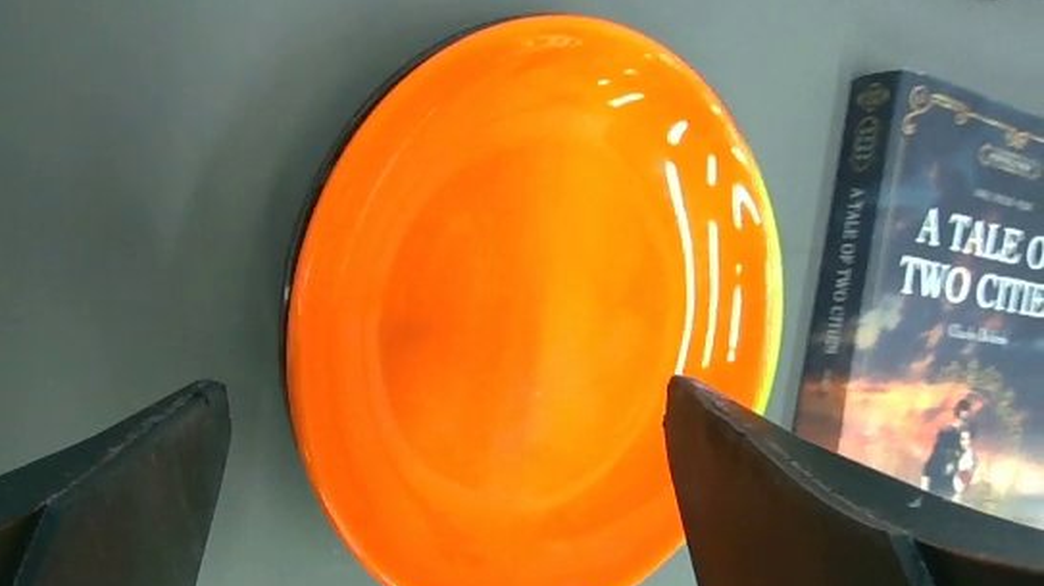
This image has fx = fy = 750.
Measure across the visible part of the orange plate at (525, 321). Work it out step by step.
Actual span: about 15.0 cm
Edges: (373, 575), (682, 61)
Span in pixels = sqrt((682 - 373)^2 + (575 - 61)^2) = 600 px
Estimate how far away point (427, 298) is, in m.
0.196
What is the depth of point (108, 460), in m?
0.102
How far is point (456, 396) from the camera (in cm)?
20.2
